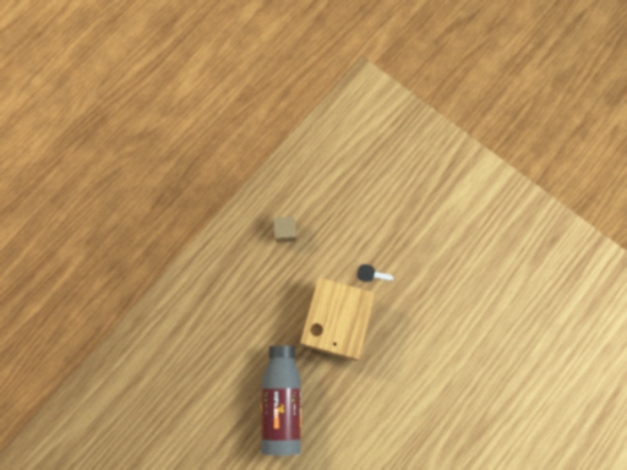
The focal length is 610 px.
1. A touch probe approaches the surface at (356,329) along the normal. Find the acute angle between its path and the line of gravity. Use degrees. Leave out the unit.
0
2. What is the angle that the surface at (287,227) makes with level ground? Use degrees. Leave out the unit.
0
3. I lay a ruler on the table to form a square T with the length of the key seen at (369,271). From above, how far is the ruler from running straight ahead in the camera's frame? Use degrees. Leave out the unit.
13
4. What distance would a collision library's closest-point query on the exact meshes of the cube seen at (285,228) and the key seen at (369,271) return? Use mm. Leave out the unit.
82
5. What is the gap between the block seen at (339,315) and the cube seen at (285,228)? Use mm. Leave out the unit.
58
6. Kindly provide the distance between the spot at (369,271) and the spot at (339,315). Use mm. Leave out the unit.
80
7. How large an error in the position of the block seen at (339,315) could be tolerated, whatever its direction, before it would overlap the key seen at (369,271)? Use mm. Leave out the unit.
17
